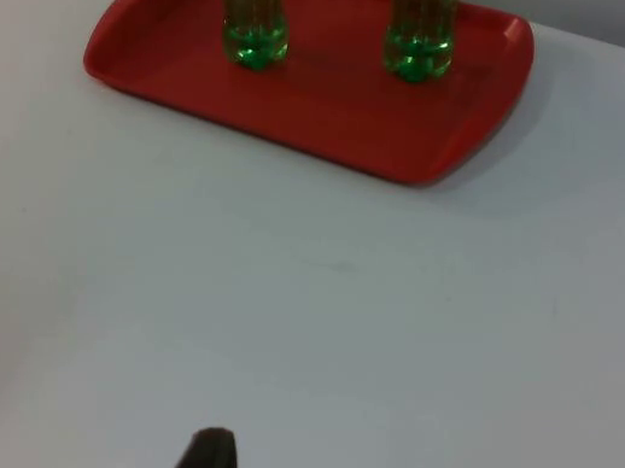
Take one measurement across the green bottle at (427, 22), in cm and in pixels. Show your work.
Physical size ≈ 5.2 cm
Opposite edges: (392, 19), (454, 25)
Size in the image = √((454 - 392)² + (25 - 19)²) = 62 px
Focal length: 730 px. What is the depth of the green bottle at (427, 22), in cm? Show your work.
Depth = focal length × physical size / size in the image = 730 × 5.2 / 62 = 61.2 cm
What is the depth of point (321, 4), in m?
0.740
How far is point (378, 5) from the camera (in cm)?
73.5
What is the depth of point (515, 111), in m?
0.624
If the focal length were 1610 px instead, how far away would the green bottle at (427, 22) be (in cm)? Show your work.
Depth = focal length × physical size / size in the image = 1610 × 5.2 / 62 = 135.0 cm
